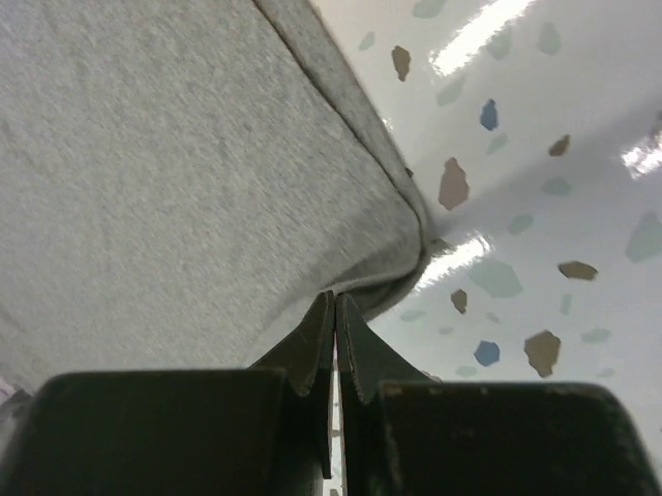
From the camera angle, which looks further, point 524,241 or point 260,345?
point 260,345

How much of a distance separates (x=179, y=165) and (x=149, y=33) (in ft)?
0.233

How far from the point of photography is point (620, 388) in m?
0.176

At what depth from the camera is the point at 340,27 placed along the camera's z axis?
0.167 meters

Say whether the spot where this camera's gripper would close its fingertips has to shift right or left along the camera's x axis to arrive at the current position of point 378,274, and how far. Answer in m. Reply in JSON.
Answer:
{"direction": "right", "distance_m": 0.022}

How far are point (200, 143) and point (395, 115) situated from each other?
11.8 cm

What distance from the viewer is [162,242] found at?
0.936 ft

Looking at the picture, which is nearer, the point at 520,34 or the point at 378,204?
the point at 520,34

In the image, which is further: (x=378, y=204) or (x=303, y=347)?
(x=378, y=204)

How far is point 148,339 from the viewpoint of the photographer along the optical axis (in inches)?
14.03

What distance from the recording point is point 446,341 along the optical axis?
209 mm

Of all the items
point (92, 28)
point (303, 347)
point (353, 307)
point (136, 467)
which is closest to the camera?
point (136, 467)

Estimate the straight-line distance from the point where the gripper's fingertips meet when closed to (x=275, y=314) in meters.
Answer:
0.122

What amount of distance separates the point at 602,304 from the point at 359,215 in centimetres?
11.1

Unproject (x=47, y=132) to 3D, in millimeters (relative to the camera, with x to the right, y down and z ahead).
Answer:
(-215, -89, 295)

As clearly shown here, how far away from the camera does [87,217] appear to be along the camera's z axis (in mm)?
318

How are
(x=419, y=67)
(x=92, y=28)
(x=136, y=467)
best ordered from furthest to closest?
(x=92, y=28) → (x=419, y=67) → (x=136, y=467)

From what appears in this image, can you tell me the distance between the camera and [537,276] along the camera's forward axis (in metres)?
0.173

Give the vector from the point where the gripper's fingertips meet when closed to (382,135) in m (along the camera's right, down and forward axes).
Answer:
(0.020, -0.070, 0.029)

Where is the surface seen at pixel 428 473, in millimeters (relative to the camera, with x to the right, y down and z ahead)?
(6, 16, 29)

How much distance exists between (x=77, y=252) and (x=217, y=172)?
203 mm

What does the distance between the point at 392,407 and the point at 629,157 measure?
15.1 cm

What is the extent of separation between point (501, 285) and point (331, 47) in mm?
128

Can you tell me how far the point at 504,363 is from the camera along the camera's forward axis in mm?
198

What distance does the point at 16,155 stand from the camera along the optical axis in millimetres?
330

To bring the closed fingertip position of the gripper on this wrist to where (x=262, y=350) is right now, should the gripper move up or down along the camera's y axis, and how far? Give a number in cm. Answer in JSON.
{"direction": "down", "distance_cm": 5.0}

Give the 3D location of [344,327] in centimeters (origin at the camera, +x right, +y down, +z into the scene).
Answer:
(0.2, 1.9, 10.8)
